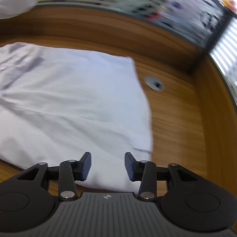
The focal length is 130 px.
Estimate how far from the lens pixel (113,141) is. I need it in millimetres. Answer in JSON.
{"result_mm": 241}
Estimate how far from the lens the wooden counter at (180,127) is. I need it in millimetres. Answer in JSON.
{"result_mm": 304}
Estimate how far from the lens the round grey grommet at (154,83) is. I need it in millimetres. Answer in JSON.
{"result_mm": 361}
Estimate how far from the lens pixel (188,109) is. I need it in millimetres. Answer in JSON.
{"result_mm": 345}
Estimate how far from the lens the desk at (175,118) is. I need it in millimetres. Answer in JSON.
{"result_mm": 313}
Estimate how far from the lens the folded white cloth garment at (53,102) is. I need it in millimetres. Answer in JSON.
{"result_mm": 252}
